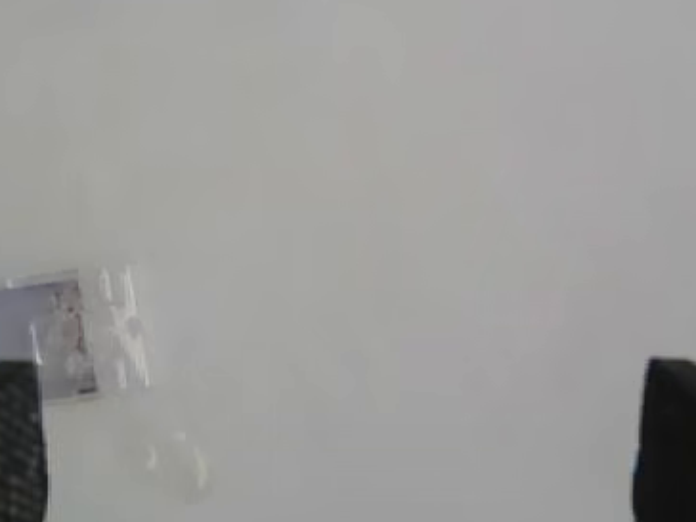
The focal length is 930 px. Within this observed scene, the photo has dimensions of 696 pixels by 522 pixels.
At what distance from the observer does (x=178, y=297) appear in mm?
273

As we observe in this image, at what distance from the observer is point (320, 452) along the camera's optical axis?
285 mm

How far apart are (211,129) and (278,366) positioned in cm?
7.3

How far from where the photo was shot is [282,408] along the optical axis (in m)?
0.28

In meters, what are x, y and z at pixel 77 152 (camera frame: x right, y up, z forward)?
(-0.076, 0.031, 0.263)

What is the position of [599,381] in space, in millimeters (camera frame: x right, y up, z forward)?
(78, -37, 292)

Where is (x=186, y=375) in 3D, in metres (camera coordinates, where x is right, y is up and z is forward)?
(-0.048, -0.034, 0.277)

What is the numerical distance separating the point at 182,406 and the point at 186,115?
0.281 feet

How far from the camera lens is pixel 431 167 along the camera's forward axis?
27.5 centimetres

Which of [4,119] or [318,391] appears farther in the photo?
[318,391]

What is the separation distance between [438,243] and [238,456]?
0.09m

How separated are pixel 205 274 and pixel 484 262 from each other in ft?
0.27

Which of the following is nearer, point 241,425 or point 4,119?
point 4,119

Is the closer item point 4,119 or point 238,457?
point 4,119

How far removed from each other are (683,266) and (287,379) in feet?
0.41

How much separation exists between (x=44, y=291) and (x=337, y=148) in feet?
0.31

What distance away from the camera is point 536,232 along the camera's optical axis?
0.28 metres

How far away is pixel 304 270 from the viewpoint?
27.6 centimetres

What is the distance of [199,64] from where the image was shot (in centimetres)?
26.3

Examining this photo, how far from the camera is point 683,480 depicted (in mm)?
109

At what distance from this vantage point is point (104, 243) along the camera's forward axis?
0.879ft
